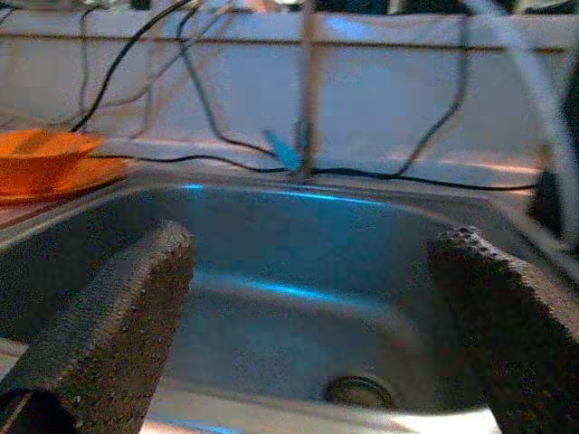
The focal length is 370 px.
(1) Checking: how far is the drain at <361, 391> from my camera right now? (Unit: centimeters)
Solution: 42.4 cm
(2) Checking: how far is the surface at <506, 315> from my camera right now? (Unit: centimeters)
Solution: 7.3 cm
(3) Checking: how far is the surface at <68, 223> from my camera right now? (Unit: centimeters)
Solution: 41.2 cm
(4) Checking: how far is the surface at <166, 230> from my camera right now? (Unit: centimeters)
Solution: 8.9 cm
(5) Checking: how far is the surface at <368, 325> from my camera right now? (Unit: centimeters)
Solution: 50.6 cm
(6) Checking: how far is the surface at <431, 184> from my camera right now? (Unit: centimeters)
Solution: 54.0 cm
